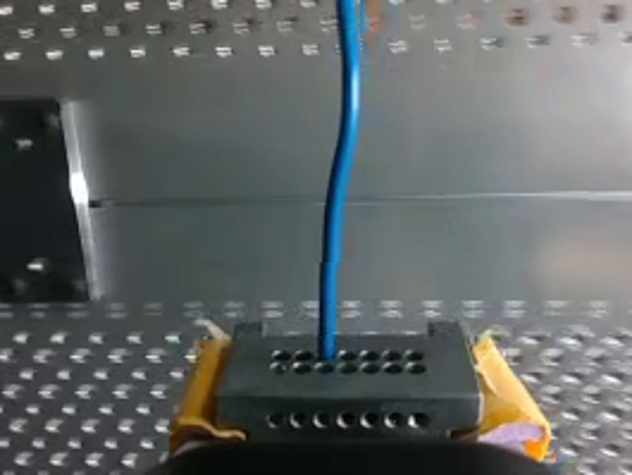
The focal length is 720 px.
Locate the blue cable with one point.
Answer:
(344, 173)

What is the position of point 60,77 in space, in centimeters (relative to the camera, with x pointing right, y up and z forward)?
(-11.9, 7.4, 34.2)

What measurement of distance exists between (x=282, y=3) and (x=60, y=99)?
0.113m

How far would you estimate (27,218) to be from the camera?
35.6 centimetres

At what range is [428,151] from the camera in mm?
335

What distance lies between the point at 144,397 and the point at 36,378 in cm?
5.7

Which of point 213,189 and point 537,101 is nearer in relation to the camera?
point 537,101

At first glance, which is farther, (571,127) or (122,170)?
(122,170)

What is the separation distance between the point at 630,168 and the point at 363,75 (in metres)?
0.130

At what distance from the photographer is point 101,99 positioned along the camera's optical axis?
34.3 cm

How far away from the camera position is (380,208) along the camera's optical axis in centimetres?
34.3

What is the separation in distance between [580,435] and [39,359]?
282 millimetres

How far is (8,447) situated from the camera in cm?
39.1

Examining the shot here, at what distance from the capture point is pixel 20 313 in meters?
0.372

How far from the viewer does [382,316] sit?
0.355 meters

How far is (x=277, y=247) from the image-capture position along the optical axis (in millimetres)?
352

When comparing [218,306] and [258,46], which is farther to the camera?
[218,306]

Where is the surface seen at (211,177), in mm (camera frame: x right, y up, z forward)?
(-50, 29, 347)
